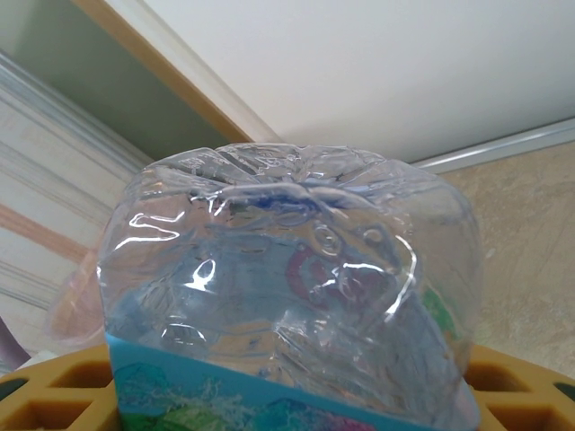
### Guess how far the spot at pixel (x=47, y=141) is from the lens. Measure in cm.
Approx. 72.1 cm.

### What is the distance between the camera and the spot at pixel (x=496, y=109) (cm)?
Approx. 56.4 cm.

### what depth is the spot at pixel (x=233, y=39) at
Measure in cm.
Approx. 59.7 cm.

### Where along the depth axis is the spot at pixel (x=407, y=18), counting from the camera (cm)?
Approx. 48.9 cm.

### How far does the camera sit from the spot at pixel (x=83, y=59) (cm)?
Approx. 72.4 cm.

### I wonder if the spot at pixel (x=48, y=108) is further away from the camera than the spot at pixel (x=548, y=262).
Yes.

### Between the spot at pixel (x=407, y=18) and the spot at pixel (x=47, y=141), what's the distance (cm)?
Approx. 71.0 cm.

